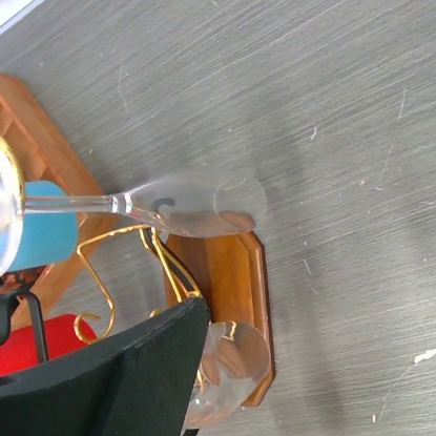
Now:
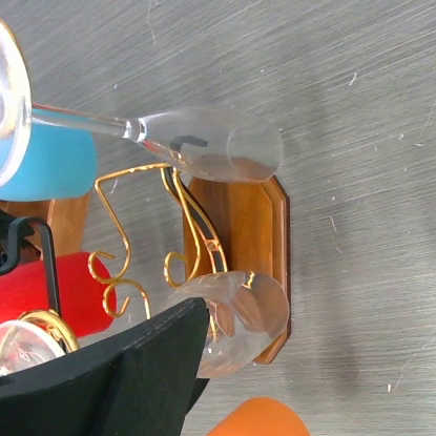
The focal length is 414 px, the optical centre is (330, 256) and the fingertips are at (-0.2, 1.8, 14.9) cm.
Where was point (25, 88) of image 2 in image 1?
[15, 187]
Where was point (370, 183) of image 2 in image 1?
[338, 226]
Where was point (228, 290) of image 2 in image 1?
[210, 342]
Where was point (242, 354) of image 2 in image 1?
[228, 402]
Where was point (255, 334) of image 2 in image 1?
[240, 381]
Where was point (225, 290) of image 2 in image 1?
[207, 342]
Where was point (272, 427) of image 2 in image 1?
out of view
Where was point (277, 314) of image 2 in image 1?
[259, 360]
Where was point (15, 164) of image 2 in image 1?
[12, 251]
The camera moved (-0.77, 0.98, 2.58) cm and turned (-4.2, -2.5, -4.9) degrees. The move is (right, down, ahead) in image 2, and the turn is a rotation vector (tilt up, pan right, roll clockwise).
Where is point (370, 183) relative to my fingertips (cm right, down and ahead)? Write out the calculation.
Match in image 1: (338, 226)
Lens distortion: small
With the camera's turn undone = (338, 226) rotated by (4.2, 2.5, 4.9) degrees = (360, 197)
Shift in y = 197 - 183 = 14 px
Pixels from centre = 197 - 256 = -59 px
Depth = (focal length * move down - pixels from centre * move ahead) / shift = (414 * 0.98 - (-59) * 2.58) / 14 = (405.72 - (-152.22)) / 14 = 557.94 / 14 = 39.9 cm
Right of the camera = (x - centre x) * depth / focal length = (370 - 330) * 39.9 / 414 = 3.9 cm
Down from the camera = (y - centre y) * depth / focal length = (183 - 256) * 39.9 / 414 = -7.0 cm
From the fingertips = (right, down, depth) - fingertips = (3.9, -7.0, 39.9) - (-0.2, 1.8, 14.9) = (4.1, -8.8, 25.0) cm
Would the fingertips close on that exact spot? no
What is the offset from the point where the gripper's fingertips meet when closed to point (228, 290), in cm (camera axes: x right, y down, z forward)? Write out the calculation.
Match in image 1: (210, 342)
Lens distortion: small
With the camera's turn undone = (210, 342) rotated by (4.2, 2.5, 4.9) degrees = (225, 300)
Shift in y = 300 - 290 = 10 px
Pixels from centre = 300 - 256 = 44 px
Depth = (focal length * move down - pixels from centre * move ahead) / shift = (414 * 0.98 - 44 * 2.58) / 10 = (405.72 - 113.52) / 10 = 292.2 / 10 = 29.2 cm
Right of the camera = (x - centre x) * depth / focal length = (228 - 330) * 29.2 / 414 = -7.2 cm
Down from the camera = (y - centre y) * depth / focal length = (290 - 256) * 29.2 / 414 = 2.4 cm
From the fingertips = (right, down, depth) - fingertips = (-7.2, 2.4, 29.2) - (-0.2, 1.8, 14.9) = (-7.0, 0.6, 14.3) cm
Would the fingertips close on that exact spot? no
